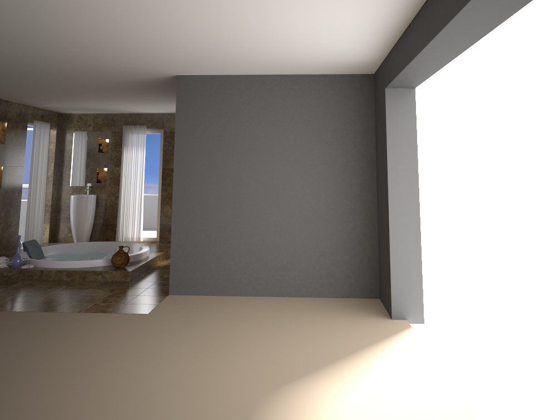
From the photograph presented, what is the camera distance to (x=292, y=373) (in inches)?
143

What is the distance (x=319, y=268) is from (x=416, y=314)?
1.19m

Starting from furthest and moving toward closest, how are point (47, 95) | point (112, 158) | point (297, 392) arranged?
point (112, 158)
point (47, 95)
point (297, 392)

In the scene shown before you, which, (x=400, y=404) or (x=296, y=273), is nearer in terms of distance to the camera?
(x=400, y=404)

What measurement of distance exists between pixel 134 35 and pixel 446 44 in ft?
8.20

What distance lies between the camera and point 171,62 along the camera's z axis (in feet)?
15.8

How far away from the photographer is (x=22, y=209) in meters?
9.38

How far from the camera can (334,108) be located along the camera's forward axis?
17.9 ft

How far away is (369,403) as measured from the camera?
3.22 m

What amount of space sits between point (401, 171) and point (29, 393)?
11.3 feet

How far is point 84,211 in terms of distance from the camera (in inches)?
362

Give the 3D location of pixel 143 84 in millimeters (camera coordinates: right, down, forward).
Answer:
(-1819, -1629, 6183)

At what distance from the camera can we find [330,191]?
5.54 m

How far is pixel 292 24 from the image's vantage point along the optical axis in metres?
3.51

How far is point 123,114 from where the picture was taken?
9.44m

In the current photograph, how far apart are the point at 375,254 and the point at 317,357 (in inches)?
75.4

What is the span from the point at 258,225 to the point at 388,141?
1791mm

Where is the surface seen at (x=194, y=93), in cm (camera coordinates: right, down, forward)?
(-101, -135, 553)

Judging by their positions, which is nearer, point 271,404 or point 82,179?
point 271,404

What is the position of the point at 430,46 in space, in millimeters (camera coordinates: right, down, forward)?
(1002, -1067, 3043)

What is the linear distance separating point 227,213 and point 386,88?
227 centimetres

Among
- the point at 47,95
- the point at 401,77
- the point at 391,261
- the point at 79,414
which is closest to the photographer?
the point at 79,414

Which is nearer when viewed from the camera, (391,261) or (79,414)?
(79,414)
